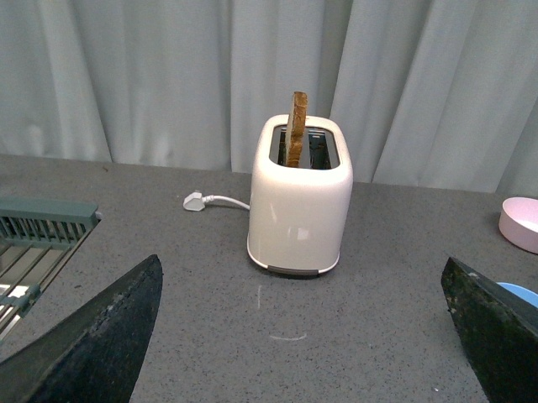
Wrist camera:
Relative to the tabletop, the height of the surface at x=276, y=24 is 0.293 metres.
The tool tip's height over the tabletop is 0.274 metres.
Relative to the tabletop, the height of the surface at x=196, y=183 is 0.000 metres.
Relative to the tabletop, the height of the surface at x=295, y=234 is 0.085 metres.
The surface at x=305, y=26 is 0.293 metres above the tabletop.
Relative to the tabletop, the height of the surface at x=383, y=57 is 0.252 metres.
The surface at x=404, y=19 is 0.312 metres above the tabletop.
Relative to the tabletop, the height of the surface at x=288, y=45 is 0.263 metres.
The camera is 0.345 metres above the tabletop.
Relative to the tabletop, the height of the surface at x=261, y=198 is 0.126 metres.
